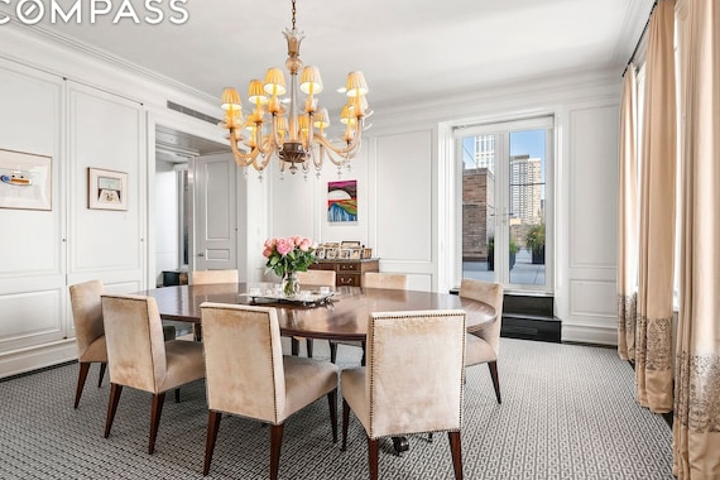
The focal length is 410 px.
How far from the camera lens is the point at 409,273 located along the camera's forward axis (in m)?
5.49

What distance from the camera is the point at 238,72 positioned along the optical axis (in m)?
4.44

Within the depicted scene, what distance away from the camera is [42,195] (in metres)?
3.69

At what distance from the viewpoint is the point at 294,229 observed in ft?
20.5

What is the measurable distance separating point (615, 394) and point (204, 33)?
4.39m

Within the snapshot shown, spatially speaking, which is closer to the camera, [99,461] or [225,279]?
[99,461]

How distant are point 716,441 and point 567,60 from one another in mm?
3562

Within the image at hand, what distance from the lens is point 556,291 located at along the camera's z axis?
15.4 feet

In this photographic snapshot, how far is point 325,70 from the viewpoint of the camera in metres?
4.38

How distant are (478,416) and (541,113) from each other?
3733 millimetres

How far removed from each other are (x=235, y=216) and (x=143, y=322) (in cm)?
416

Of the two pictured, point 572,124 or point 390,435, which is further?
point 572,124

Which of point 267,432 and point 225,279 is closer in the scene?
point 267,432

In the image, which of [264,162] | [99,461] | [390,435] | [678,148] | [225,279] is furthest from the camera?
[225,279]

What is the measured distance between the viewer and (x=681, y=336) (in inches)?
79.9

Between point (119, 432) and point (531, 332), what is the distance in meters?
4.03

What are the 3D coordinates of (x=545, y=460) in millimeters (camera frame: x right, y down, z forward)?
(967, 1150, 2144)

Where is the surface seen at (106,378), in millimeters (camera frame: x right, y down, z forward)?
(-2098, 1148, 3459)

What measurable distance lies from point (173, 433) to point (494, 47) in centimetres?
402

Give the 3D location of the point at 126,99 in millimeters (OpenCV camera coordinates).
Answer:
(-2448, -1480, 4399)

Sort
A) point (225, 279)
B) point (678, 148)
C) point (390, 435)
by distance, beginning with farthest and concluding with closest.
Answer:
point (225, 279), point (678, 148), point (390, 435)

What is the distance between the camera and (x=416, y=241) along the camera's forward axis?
5448mm

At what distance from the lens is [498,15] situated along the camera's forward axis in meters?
3.28
